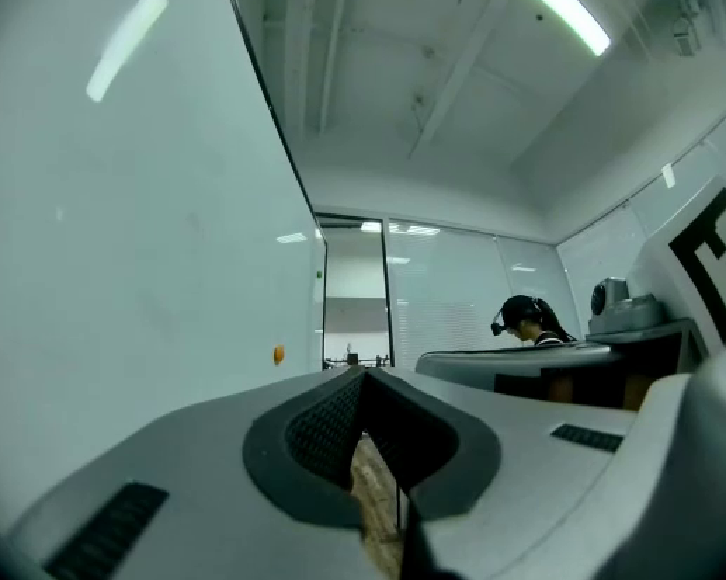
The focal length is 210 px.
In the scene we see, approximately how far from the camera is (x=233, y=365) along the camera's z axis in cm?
23.7

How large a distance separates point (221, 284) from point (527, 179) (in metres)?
3.879

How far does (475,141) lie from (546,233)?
5.328ft

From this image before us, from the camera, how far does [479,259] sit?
1860 millimetres

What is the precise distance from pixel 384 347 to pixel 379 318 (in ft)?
1.658

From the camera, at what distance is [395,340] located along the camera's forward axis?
1.484 meters

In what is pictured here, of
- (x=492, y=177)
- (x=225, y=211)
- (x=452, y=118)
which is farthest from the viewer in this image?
(x=492, y=177)

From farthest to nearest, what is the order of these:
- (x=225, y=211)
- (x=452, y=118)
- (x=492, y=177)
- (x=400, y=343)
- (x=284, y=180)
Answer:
(x=492, y=177) > (x=452, y=118) > (x=400, y=343) > (x=284, y=180) > (x=225, y=211)

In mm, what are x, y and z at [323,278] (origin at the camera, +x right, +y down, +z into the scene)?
(-143, -40, 764)

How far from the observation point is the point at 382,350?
3.547 m

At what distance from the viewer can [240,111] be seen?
8.05 inches

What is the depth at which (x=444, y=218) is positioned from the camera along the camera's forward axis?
1.911m

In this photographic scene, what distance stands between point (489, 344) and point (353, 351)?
2277 millimetres

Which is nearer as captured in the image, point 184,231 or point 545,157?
point 184,231

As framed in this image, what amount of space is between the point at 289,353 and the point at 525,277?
8.092 ft

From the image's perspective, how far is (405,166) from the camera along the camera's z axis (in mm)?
1974

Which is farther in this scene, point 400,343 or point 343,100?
point 343,100

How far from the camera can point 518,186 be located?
2.464 m

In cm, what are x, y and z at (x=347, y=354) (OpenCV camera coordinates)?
(-25.2, 107.0, 346.3)

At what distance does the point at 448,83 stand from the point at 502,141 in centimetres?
129.7

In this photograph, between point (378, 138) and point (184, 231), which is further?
point (378, 138)

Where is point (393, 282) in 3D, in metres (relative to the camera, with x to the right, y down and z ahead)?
(0.234, -0.052, 1.594)

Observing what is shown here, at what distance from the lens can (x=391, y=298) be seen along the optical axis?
1.557 meters
